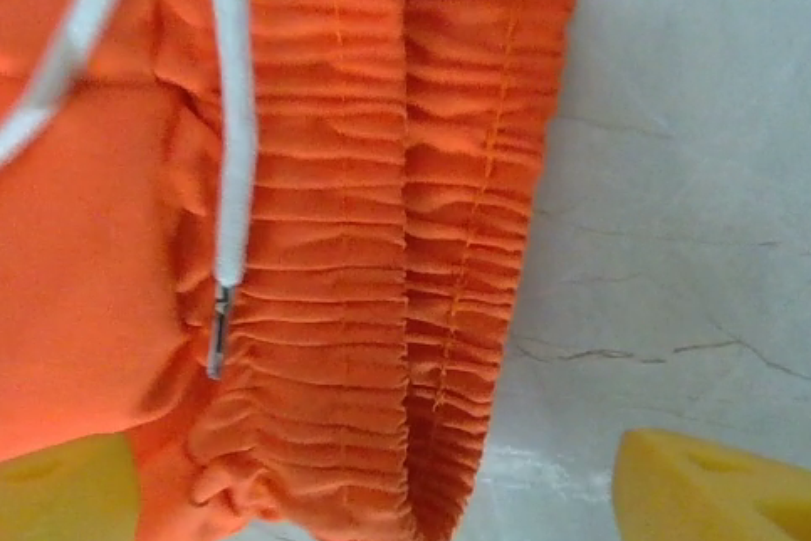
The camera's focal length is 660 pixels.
In a horizontally flipped copy of this image, which side of the gathered waistband near x=387, y=236 would the white drawstring near x=229, y=66 be on, right or left?
Right
As the camera sees it, on which side, right or left, is the gathered waistband near x=387, y=236 free to be touched without a sideways swipe also catching the white drawstring near x=229, y=66?
Right
